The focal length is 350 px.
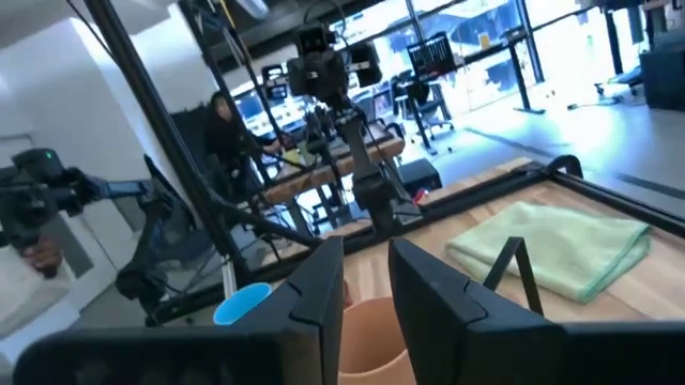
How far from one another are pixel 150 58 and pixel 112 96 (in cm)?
91.8

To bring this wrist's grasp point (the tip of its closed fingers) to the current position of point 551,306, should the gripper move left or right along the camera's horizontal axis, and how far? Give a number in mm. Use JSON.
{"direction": "right", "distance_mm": 260}

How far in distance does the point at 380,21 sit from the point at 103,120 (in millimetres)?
3591

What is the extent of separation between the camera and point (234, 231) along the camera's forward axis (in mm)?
839

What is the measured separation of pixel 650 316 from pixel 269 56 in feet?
17.379

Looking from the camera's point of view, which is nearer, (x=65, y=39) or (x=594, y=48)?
(x=65, y=39)

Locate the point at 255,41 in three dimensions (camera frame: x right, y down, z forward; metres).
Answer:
(-1.203, -2.128, 4.924)

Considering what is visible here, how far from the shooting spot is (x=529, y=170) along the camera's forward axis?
2.615 ft

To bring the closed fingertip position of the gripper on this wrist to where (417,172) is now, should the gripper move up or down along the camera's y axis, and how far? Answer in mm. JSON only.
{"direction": "up", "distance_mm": 144}

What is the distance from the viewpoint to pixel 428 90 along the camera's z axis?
470.0 centimetres

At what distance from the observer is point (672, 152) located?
7.671 feet

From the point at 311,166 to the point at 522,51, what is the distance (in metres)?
3.973

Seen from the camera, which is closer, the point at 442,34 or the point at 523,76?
the point at 442,34

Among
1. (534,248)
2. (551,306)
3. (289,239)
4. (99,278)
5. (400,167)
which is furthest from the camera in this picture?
(99,278)

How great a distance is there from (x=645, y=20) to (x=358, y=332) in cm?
442.4

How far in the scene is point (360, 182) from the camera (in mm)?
771

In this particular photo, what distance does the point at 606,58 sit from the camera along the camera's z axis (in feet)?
13.630

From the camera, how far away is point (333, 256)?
8.8cm

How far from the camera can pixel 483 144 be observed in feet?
13.224

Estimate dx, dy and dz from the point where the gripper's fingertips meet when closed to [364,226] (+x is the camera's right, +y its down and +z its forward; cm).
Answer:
(5.2, 7.1, 78.5)

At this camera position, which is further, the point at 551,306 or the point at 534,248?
the point at 534,248

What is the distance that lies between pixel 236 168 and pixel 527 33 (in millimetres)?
4189

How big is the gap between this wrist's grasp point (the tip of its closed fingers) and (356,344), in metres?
0.236

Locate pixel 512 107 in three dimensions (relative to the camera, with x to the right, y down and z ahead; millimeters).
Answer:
(2373, -1154, 4780)

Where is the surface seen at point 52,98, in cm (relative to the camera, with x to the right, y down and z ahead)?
(-308.6, -99.1, 370.5)

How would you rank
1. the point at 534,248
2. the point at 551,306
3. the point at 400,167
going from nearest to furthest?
the point at 551,306, the point at 534,248, the point at 400,167

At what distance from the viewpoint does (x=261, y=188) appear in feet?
6.687
